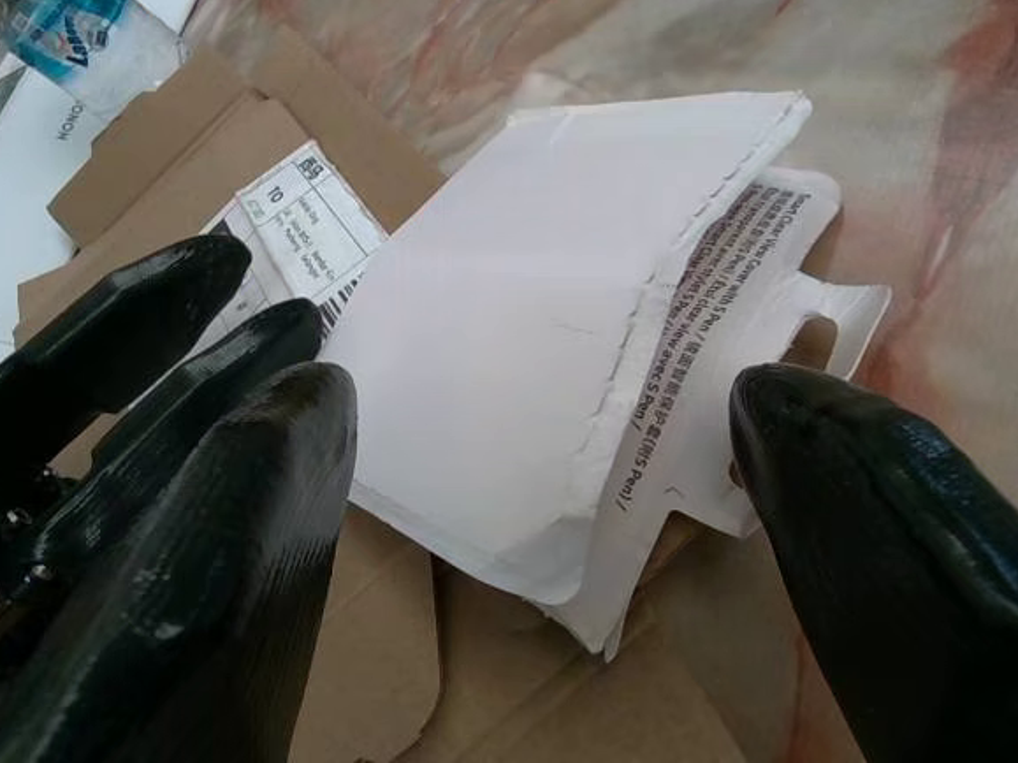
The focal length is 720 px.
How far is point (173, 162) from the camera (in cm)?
30.0
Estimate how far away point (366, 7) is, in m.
0.281
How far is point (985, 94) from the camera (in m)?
0.138
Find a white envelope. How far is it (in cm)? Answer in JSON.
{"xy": [530, 343], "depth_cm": 11.9}
